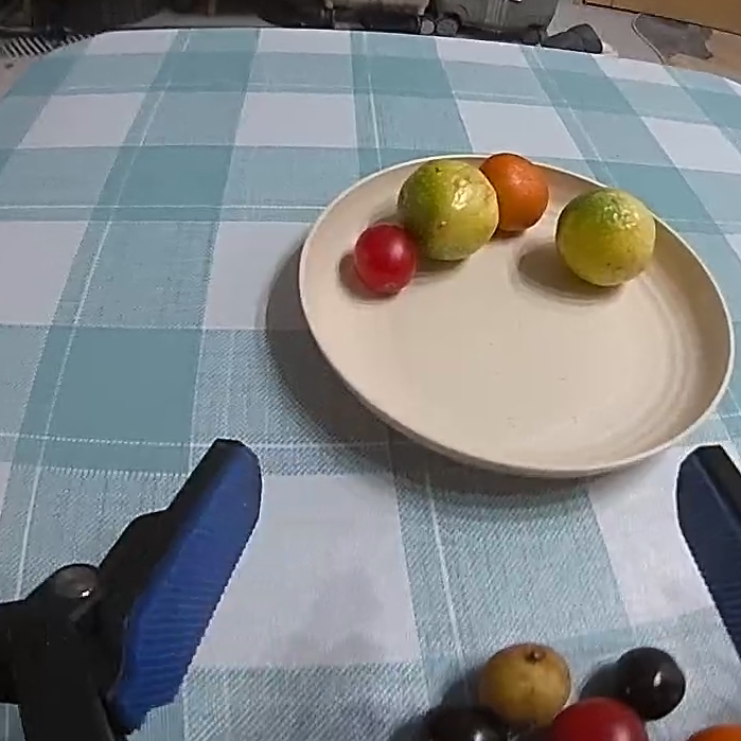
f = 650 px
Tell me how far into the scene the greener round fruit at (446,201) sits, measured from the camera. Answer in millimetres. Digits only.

293

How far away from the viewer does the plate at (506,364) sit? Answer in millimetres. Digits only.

282

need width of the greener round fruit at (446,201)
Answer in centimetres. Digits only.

4.2

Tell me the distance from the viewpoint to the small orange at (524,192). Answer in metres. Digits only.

0.331

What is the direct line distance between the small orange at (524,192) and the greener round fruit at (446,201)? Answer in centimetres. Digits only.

5.5

